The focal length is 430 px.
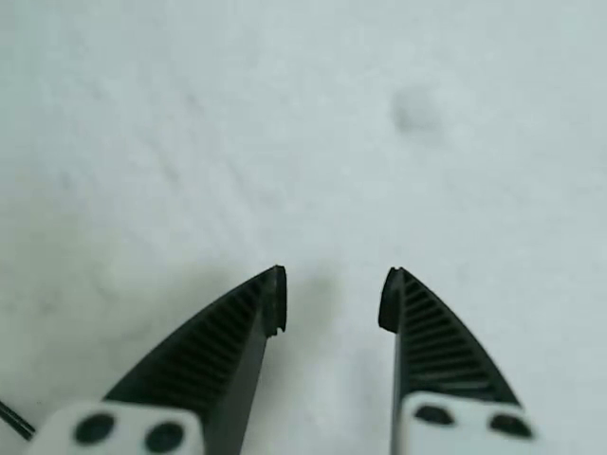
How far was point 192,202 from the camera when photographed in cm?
15.9

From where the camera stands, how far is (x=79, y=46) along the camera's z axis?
0.167 metres

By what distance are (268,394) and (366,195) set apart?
0.079m

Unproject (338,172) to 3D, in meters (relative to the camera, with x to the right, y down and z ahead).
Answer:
(0.015, -0.018, 0.158)

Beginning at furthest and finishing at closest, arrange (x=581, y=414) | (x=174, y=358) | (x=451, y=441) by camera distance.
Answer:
(x=581, y=414)
(x=174, y=358)
(x=451, y=441)

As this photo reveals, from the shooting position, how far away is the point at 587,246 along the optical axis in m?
0.151

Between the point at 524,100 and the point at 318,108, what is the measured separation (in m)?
0.075

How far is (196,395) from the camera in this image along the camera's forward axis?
8.8cm

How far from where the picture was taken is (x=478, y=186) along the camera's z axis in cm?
15.4

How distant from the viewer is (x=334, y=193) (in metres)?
0.157

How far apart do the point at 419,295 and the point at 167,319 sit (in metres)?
0.092

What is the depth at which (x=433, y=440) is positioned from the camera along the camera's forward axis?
71mm

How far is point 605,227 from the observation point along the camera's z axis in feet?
0.499

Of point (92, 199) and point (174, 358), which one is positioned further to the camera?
point (92, 199)

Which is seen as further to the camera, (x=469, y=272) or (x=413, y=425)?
(x=469, y=272)

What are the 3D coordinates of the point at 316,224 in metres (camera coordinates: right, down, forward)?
(0.007, 0.001, 0.156)

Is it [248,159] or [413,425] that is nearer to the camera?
[413,425]

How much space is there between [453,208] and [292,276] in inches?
2.46

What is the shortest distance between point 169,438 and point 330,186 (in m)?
0.103

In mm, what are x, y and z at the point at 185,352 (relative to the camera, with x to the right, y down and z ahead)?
(-26, 30, 99)

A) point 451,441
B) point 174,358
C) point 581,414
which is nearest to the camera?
point 451,441

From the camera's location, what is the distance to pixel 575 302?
149 millimetres

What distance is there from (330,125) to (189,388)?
0.105 meters
